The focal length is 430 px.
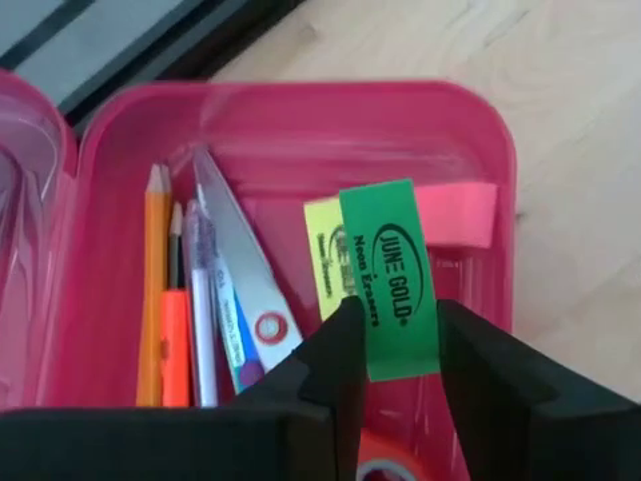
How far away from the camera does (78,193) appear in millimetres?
152

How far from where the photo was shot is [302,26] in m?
0.181

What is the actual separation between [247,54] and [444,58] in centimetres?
8.1

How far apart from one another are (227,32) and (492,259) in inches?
5.26

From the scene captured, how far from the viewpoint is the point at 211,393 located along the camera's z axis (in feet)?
0.498

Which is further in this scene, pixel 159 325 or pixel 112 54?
pixel 112 54

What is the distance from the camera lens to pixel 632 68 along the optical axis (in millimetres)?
146

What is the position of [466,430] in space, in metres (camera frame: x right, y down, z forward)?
(0.029, 0.037, 0.082)

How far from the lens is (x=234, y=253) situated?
0.161 meters

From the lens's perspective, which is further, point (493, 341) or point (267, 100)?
point (267, 100)

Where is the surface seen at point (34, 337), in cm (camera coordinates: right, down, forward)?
(-9.4, 3.2, 15.2)

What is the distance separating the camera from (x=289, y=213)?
0.559 feet

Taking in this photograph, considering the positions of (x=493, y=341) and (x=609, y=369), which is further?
(x=609, y=369)

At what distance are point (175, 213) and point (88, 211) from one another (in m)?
0.028

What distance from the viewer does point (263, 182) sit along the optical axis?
173 millimetres

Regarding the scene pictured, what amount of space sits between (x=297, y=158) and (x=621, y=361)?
135 mm

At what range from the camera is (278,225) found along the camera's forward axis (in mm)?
171
